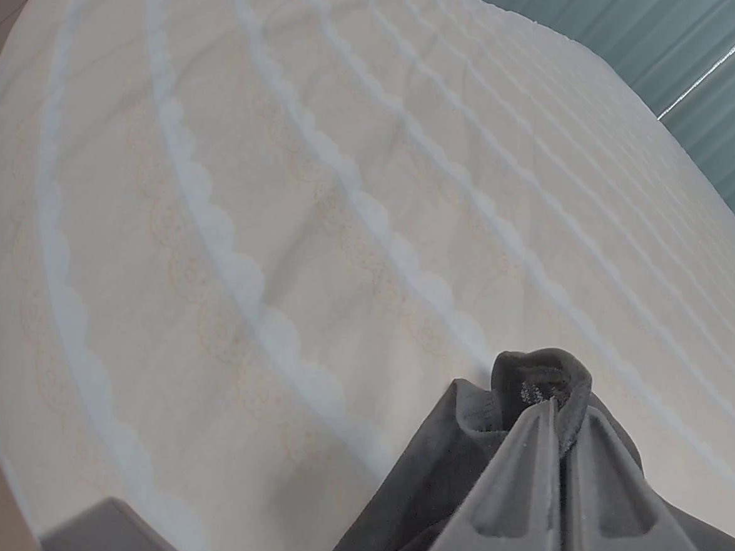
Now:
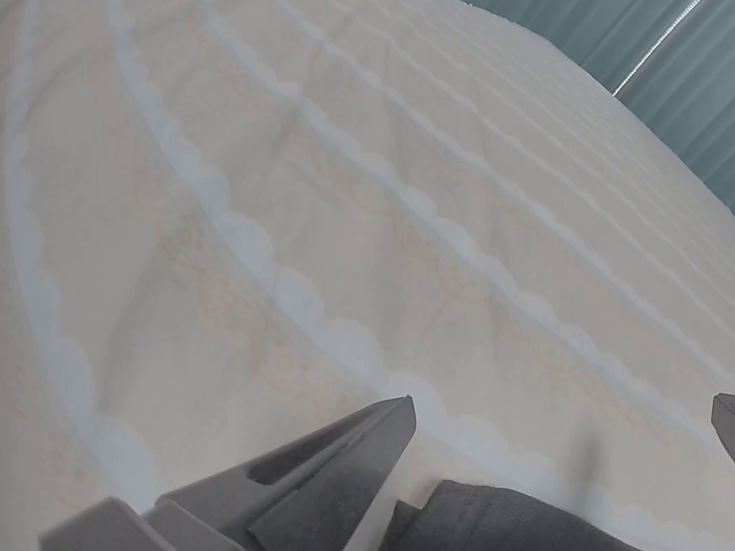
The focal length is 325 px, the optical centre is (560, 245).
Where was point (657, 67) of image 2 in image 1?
[705, 97]
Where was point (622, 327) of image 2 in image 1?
[621, 321]
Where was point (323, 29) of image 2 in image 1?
[415, 47]
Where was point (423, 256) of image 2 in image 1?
[484, 242]
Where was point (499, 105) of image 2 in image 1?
[551, 127]
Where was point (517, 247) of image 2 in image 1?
[550, 247]
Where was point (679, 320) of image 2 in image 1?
[672, 328]
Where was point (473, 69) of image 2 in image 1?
[533, 92]
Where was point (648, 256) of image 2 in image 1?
[657, 271]
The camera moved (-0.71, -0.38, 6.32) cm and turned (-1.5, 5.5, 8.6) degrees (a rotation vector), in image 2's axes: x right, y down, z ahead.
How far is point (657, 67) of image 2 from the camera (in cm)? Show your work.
In image 1: (705, 97)
Lens distortion: too large to triangulate
Depth by eye ≈ 128.9 cm
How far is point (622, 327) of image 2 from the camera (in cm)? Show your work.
In image 1: (621, 321)
Lens distortion: small
Corrected for the turn = (621, 321) rotated by (1.5, -5.5, -8.6) degrees = (599, 304)
Parallax in x = 599 - 622 = -23 px
Pixels from centre = 599 - 560 = 39 px
Depth = (focal length · move right - pixels from centre · move ahead) / parallax = (325 · (-0.71) - 39 · 6.32) / (-23) = (-230.75 - 246.48) / (-23) = -477.23 / (-23) = 20.7 cm
